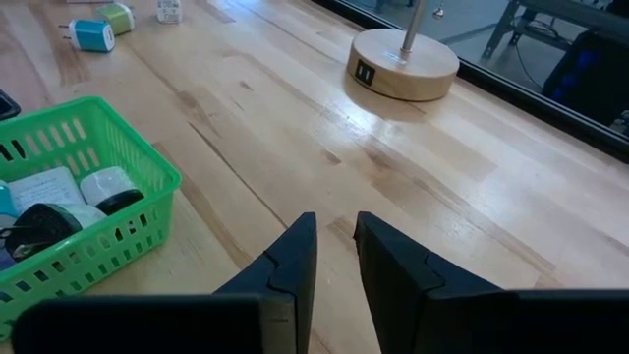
If this photo were printed as a transparency, would the small white charger block at (49, 187) appear on the left or right when viewed face-up? Left
In normalised coordinates running from -1 at the left edge to +1 at the right edge, is the green basket at (75, 136)'s horizontal coordinate negative or positive? Negative
Someone who gets it right says the small white charger block at (49, 187) is on which side of the gripper in the camera view, right or left? Left
